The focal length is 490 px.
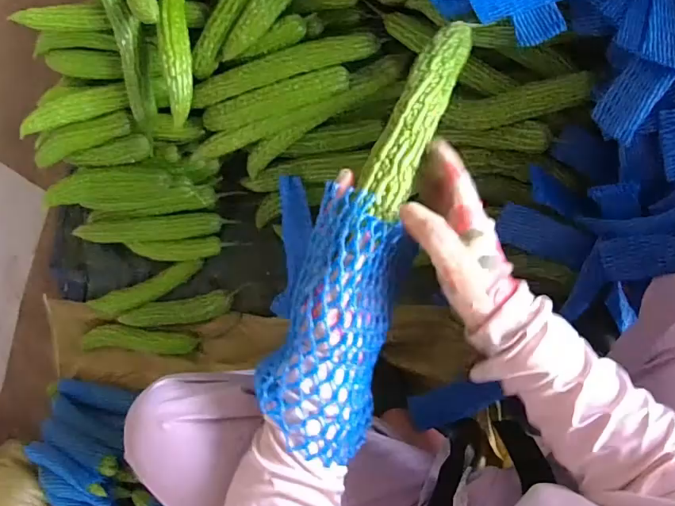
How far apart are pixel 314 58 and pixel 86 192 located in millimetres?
470

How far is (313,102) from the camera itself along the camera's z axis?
678 mm

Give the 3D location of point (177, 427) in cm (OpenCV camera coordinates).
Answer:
(-14.0, 15.2, 38.9)

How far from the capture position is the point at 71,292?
95.8 centimetres

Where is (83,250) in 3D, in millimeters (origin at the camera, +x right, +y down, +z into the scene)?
(-562, 5, 974)

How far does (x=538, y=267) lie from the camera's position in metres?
0.626

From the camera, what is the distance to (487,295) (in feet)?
1.082

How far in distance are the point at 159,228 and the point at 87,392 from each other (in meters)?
0.401

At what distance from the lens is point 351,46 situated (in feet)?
2.056

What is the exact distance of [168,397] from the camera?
0.400 metres

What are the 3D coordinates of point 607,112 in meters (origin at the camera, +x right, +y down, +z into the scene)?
(0.294, -0.151, 0.460)

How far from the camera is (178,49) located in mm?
572

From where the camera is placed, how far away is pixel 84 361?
3.086ft

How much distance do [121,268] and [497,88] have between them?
78.4 centimetres

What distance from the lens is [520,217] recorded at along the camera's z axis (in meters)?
0.588

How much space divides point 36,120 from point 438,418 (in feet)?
2.538
